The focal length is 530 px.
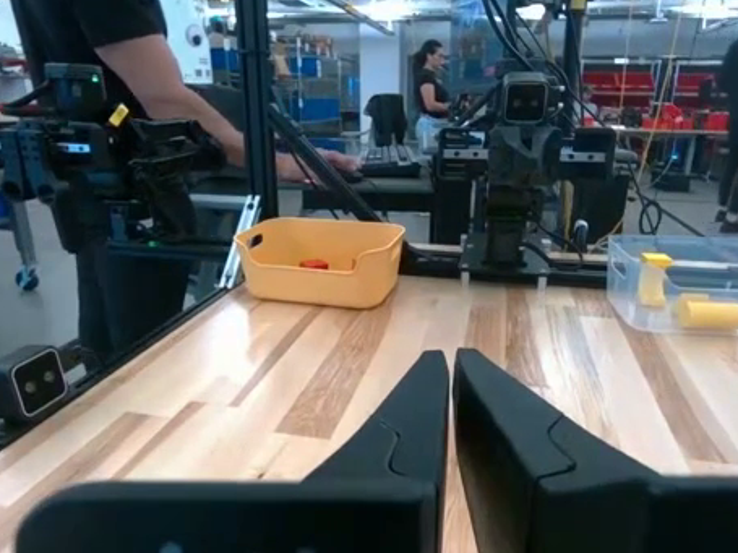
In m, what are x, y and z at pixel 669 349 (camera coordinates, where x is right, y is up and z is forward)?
(0.322, -0.078, 0.539)

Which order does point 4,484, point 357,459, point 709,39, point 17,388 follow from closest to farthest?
point 357,459 < point 4,484 < point 17,388 < point 709,39

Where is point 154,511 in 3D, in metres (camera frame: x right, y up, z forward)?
(-0.014, -0.016, 0.035)

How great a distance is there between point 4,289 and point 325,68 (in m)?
2.798

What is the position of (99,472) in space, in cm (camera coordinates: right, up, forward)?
(-19.1, -14.0, 38.0)

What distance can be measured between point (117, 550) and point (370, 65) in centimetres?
463.3

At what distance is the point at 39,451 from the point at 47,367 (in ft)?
0.231

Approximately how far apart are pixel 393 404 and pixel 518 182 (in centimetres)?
50.3

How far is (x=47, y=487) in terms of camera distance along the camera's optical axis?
0.365m

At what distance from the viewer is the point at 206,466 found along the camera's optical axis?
38.2 cm

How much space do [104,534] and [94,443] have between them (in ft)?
1.427

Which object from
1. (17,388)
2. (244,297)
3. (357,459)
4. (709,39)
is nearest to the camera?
(357,459)

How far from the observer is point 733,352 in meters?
0.532

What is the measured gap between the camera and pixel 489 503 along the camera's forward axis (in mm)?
74

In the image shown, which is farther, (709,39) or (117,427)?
(709,39)

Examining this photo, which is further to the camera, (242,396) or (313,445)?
(242,396)

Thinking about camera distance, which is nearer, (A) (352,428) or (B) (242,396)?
(A) (352,428)

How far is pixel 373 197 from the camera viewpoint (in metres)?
1.205

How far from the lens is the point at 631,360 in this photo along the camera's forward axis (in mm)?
518

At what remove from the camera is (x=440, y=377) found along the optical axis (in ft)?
0.291

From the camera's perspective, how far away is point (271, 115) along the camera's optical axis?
29.87 inches

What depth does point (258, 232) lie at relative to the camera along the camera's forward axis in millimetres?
733

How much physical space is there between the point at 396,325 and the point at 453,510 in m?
0.296
